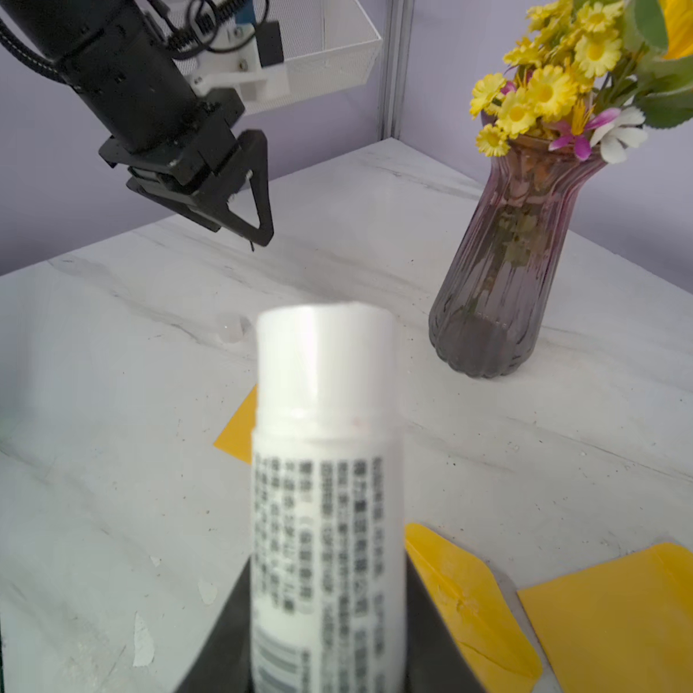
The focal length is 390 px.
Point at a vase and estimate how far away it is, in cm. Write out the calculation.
Position in the image: (490, 301)
Edges: (464, 237), (554, 272)
Span in pixels = √((554 − 464)² + (272 − 237)²) = 97 px
True span ≈ 7.5 cm
Depth = focal length × true span ÷ span in pixels = 390 × 7.5 ÷ 97 = 30.2 cm
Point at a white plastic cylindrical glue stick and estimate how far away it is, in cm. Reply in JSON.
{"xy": [328, 624], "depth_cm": 5.3}
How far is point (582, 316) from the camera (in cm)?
43.7
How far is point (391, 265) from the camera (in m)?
0.51
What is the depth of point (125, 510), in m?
0.31
